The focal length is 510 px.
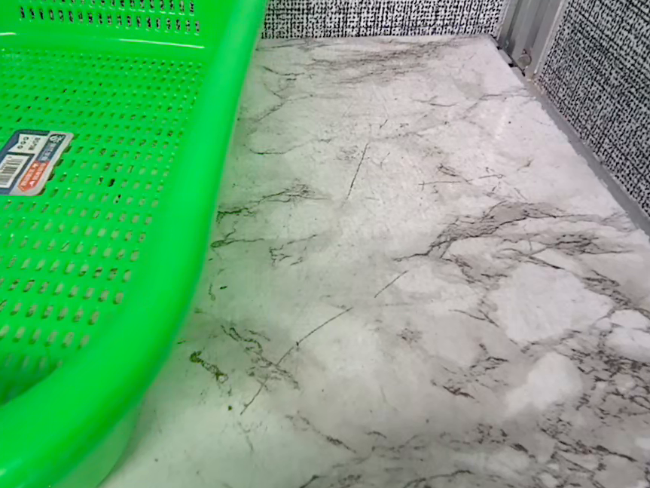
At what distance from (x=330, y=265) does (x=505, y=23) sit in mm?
325

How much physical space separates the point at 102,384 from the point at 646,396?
21.0 cm

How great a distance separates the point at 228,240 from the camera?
0.251 m

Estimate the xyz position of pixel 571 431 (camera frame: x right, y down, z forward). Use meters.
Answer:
(0.093, 0.066, 0.197)

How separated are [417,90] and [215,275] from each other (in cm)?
20.7

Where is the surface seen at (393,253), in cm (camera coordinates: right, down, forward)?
(3.3, 0.4, 25.3)

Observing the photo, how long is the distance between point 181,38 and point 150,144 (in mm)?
105

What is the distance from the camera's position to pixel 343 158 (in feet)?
0.998

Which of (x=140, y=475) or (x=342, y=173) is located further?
(x=342, y=173)

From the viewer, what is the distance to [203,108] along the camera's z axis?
0.151 meters

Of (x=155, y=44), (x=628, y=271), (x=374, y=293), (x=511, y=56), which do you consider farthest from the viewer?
(x=511, y=56)

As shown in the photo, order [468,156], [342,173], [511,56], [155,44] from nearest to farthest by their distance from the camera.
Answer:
[342,173] < [468,156] < [155,44] < [511,56]

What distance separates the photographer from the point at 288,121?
32.6cm

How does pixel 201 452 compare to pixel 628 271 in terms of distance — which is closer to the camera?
pixel 201 452

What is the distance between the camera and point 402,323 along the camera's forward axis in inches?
8.83

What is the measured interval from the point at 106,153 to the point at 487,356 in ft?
0.741

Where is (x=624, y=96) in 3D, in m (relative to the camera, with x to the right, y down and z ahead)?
(0.209, -0.096, 0.368)

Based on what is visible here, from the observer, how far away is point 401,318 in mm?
227

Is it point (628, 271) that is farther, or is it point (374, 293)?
point (628, 271)

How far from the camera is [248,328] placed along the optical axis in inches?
8.53

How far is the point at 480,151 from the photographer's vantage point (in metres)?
0.318

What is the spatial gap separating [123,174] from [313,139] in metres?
0.115

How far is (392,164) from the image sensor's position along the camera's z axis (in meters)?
0.302
